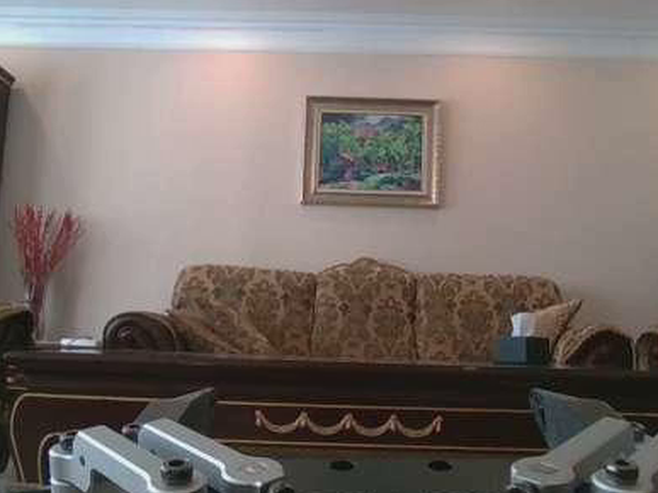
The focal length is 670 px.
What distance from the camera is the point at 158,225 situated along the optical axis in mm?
3816

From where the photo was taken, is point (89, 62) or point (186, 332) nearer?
point (186, 332)

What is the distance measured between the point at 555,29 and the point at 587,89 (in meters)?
0.403

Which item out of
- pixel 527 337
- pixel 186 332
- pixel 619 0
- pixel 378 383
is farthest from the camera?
pixel 619 0

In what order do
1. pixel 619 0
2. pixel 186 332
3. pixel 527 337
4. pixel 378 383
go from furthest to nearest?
1. pixel 619 0
2. pixel 186 332
3. pixel 527 337
4. pixel 378 383

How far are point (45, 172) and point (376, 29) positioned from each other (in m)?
2.115

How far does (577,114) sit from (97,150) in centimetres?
280.3

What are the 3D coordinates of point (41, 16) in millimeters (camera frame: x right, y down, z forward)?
(-1718, -1382, 3994)

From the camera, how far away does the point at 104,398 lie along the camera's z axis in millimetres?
1602

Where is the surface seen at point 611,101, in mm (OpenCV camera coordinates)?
(1654, -853, 3847)

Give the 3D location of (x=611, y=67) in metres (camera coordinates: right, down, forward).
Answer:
(1.669, -1.062, 3.880)

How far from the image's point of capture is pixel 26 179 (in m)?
3.878

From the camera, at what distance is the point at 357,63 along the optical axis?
3934 mm

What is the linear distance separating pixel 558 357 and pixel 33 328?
2.020 metres

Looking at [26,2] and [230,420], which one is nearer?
[230,420]

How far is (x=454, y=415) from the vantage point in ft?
5.182

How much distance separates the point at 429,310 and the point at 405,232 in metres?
0.567

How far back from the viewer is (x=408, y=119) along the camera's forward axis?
3847mm

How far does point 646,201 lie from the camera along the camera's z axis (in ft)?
12.286

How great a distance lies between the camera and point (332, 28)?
394.8 centimetres

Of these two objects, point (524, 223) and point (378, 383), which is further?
point (524, 223)

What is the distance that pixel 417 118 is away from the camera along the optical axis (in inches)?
151.47

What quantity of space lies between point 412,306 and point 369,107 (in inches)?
47.92
